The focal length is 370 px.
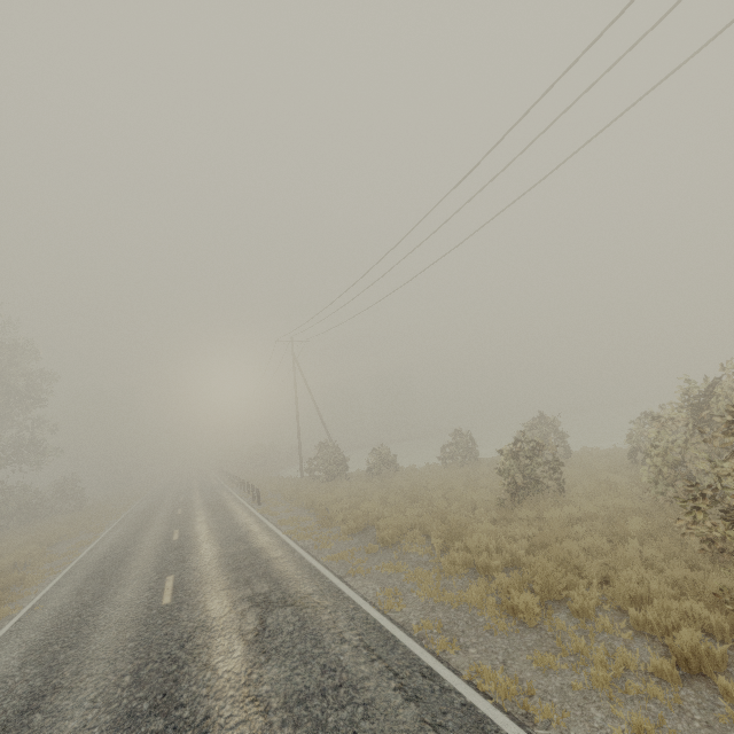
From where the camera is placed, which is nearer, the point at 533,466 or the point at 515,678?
the point at 515,678

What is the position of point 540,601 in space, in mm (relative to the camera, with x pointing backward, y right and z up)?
(-6566, 3109, -4196)

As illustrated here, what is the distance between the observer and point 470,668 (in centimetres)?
519

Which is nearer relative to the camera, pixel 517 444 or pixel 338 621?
pixel 338 621

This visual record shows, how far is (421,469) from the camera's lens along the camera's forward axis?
77.8 feet

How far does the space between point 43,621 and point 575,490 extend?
16579 mm

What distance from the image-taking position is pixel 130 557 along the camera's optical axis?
13.5 meters

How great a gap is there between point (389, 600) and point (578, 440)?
2994 centimetres

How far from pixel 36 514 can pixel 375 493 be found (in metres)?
30.6

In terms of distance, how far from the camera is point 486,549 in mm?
9250

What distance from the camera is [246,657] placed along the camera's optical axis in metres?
6.00

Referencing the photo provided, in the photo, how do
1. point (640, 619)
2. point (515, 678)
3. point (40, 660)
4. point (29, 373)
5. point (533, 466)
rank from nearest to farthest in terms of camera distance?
point (515, 678) → point (640, 619) → point (40, 660) → point (533, 466) → point (29, 373)

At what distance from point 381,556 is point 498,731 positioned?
21.3 feet

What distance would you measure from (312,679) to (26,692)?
501cm

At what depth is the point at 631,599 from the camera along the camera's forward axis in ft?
20.1

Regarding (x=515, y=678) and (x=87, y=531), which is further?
(x=87, y=531)

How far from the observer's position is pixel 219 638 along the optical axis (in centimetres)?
675

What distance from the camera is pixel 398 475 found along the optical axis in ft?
75.0

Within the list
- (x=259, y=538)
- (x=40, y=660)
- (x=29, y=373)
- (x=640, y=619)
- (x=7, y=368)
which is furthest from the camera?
(x=29, y=373)
